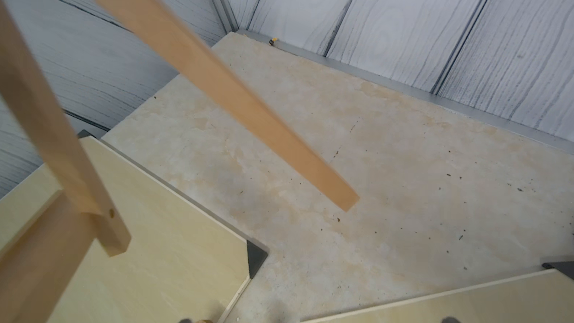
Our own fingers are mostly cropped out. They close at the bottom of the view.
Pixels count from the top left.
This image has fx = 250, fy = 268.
To bring the tool in line with the board at pixel (543, 322), nudge it right.
Along the tool axis, the board at pixel (543, 322) sits beyond the tool tip by 3.7 in.
Aligning the fingers with the board at pixel (543, 322), as seen in the wrist camera, takes a vertical move of 5.2 in down.
